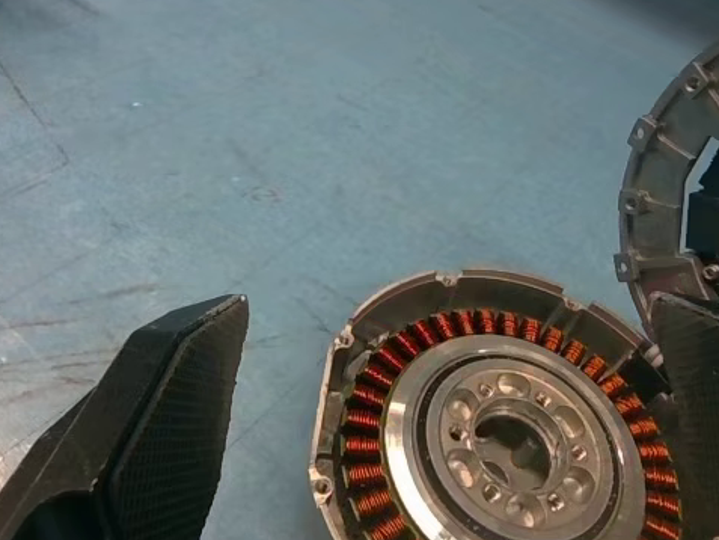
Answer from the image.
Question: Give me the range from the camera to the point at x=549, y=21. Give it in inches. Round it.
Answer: roughly 14 inches

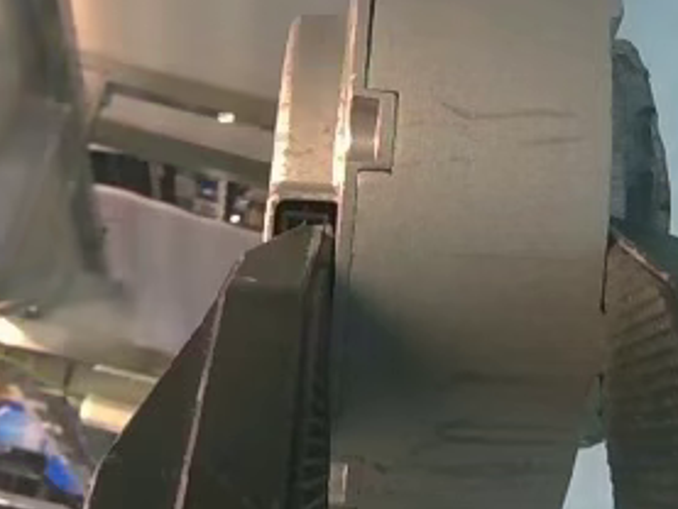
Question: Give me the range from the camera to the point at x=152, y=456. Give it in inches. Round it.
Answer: roughly 3 inches

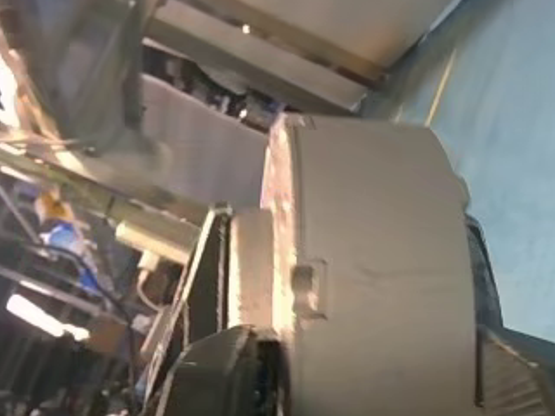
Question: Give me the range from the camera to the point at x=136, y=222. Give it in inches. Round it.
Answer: roughly 33 inches

